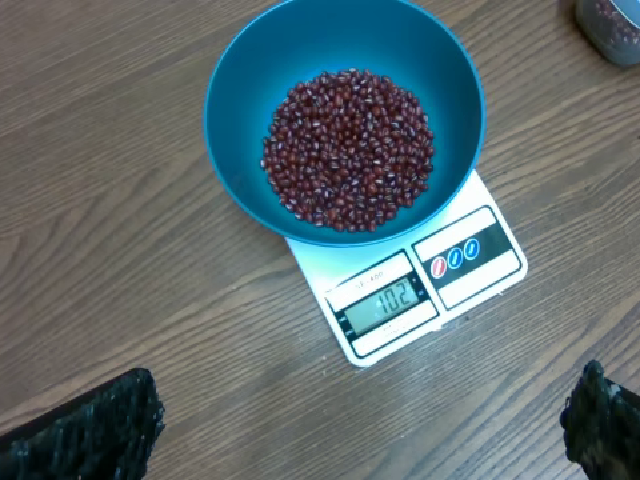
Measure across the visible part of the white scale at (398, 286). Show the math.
Physical size ≈ 15.2 cm
Edges: (320, 306), (501, 215)
Size in the image = √((501 − 320)² + (306 − 215)²) = 203 px
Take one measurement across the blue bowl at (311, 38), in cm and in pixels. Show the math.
Physical size ≈ 16.8 cm
Edges: (204, 123), (486, 123)
Size in the image = 486 − 204 = 282 px
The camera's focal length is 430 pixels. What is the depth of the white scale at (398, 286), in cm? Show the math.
Depth = focal length × physical size ÷ size in the image = 430 × 15.2 ÷ 203 = 32.2 cm
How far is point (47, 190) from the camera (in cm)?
35.3
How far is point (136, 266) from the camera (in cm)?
33.9
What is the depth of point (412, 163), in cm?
31.1
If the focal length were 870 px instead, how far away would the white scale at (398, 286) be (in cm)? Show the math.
Depth = focal length × physical size ÷ size in the image = 870 × 15.2 ÷ 203 = 65.1 cm
